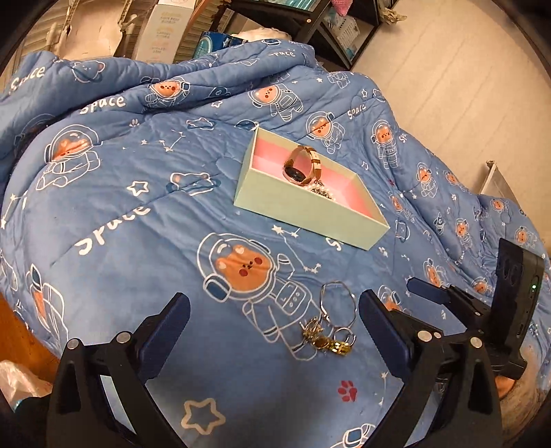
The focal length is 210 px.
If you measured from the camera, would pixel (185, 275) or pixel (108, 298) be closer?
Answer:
pixel (108, 298)
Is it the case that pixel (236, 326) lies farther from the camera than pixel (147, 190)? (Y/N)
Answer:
N
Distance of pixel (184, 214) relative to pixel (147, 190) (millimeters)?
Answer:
47
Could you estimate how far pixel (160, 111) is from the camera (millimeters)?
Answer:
278
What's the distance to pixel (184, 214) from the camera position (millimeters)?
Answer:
178
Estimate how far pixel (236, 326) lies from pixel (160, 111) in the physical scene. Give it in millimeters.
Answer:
350
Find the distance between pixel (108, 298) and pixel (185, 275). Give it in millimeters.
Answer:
60
